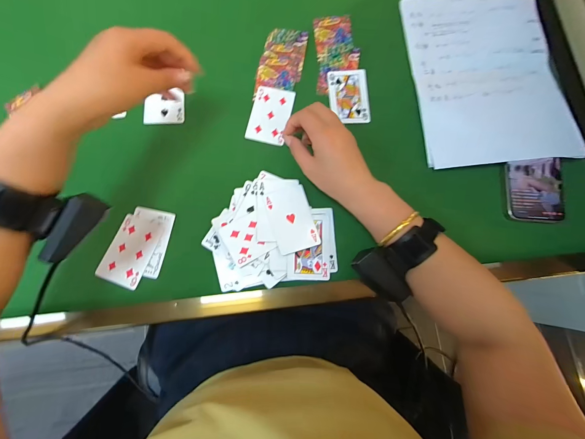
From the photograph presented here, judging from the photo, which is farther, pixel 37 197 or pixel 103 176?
pixel 103 176

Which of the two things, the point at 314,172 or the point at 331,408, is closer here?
the point at 331,408

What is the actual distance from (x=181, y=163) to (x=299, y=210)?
7.55 inches

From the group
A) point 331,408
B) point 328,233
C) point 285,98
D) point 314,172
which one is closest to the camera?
point 331,408

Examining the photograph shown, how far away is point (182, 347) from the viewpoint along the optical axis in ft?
1.470

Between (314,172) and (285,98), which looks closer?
(314,172)

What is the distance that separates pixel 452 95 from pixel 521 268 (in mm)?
331

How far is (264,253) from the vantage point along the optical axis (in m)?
0.361

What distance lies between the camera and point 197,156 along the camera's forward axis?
417 millimetres

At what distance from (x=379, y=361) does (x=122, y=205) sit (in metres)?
0.457

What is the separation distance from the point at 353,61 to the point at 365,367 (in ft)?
1.560

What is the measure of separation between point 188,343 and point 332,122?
398 millimetres

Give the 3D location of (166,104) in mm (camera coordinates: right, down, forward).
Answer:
(-189, -172, 416)

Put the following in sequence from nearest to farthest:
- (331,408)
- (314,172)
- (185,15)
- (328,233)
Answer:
1. (331,408)
2. (314,172)
3. (328,233)
4. (185,15)

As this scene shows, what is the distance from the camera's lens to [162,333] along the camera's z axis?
498mm

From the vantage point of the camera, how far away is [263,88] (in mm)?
419

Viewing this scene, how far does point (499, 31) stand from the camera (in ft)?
1.458

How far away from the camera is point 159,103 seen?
41.6 centimetres

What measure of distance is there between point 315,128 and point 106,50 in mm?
217

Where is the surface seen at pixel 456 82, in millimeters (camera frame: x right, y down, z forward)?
(248, -206, 420)

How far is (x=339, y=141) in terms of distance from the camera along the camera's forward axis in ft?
1.080

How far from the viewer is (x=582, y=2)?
0.479 meters

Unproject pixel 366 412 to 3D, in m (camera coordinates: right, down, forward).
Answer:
(0.066, 0.171, 0.245)
